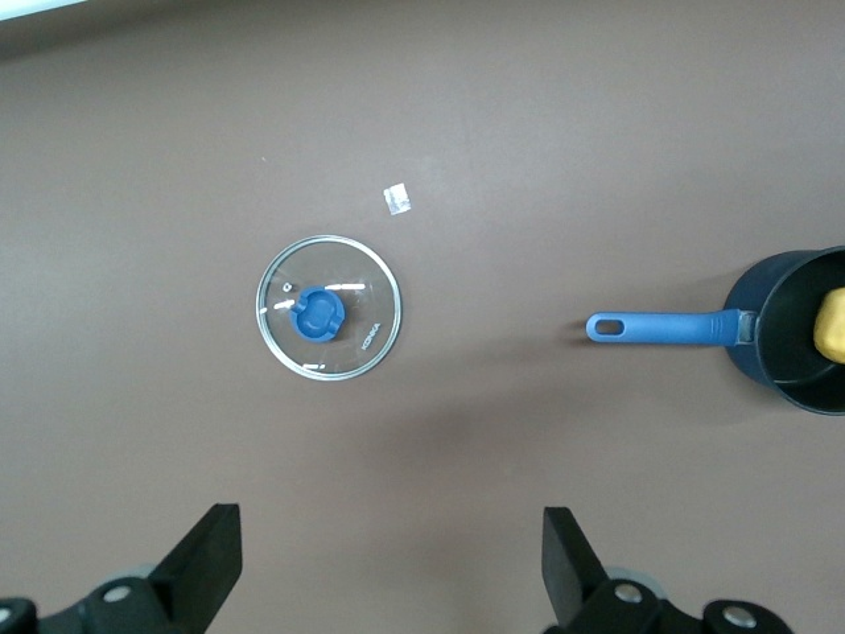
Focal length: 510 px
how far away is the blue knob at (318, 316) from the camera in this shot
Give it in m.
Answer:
0.56 m.
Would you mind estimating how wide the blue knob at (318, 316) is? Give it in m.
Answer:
That'd be about 0.05 m.
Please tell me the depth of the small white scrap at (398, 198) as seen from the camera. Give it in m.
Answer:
Looks like 0.58 m.
